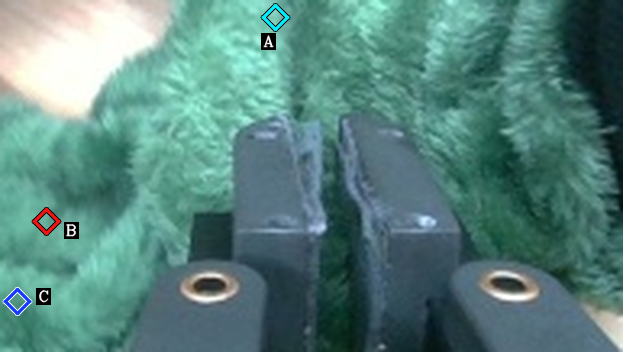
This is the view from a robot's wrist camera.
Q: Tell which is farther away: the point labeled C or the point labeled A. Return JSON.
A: {"estimate": "point labeled A"}
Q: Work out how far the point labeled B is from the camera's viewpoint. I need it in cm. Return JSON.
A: {"estimate_cm": 14.1}
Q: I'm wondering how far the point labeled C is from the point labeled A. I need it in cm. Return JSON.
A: {"estimate_cm": 7.4}
